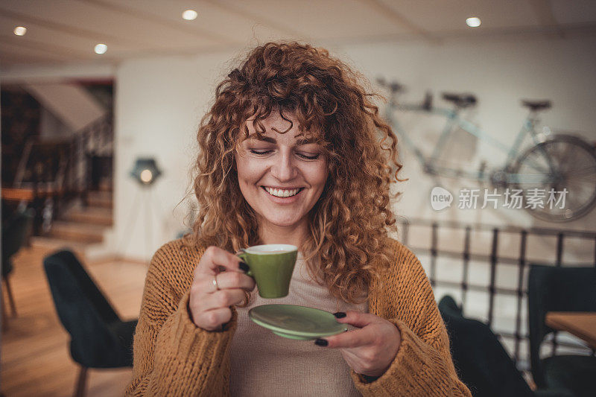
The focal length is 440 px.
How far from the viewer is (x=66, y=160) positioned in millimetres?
7223

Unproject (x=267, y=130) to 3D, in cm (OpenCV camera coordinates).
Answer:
(-6, -13, 87)

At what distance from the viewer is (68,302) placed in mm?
1828

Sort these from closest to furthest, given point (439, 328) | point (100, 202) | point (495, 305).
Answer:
point (439, 328)
point (495, 305)
point (100, 202)

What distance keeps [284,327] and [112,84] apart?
295 inches

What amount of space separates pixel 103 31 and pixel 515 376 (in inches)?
174

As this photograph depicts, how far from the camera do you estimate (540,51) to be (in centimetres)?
341

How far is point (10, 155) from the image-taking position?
27.2 ft

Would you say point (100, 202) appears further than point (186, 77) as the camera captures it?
Yes

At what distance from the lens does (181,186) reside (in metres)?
4.88

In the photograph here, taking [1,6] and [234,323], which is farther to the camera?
[1,6]

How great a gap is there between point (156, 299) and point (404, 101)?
379 centimetres

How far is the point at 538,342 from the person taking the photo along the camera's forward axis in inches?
72.4

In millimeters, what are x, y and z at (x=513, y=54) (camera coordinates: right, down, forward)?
(1766, -1184, 3625)

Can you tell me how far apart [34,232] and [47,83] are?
230 cm

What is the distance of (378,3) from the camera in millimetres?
3186

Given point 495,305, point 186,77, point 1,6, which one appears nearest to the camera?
point 1,6

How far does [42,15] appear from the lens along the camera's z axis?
3.61m

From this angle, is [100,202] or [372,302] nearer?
[372,302]

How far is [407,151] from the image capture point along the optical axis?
14.0 ft

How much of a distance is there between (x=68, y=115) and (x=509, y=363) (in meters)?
8.64

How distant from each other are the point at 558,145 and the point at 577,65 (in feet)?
3.31

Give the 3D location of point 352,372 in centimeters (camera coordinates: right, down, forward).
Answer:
(10, 31, 78)
